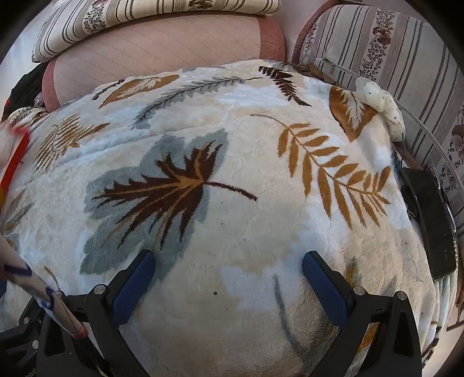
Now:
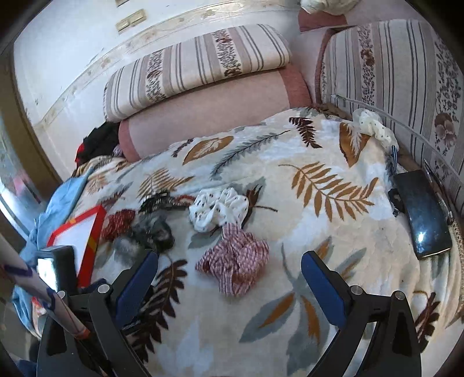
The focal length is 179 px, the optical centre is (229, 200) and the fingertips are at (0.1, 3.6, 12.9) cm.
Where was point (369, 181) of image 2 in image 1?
[379, 168]
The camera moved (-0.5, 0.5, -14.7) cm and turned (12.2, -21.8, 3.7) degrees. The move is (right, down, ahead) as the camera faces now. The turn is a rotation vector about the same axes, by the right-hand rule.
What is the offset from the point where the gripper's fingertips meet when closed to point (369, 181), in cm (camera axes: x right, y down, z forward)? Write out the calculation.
Same point in image 1: (379, 168)
Lens distortion: too large to triangulate
Depth ≈ 23.4 cm
Right of the camera ≈ 23.9 cm
Down from the camera ≈ -3.3 cm
Offset = (right, down, depth) − fingertips = (23.9, -3.3, 23.4) − (0.1, 3.6, 12.9) = (23.8, -6.9, 10.5) cm
Would closing now pinch that exact spot? no
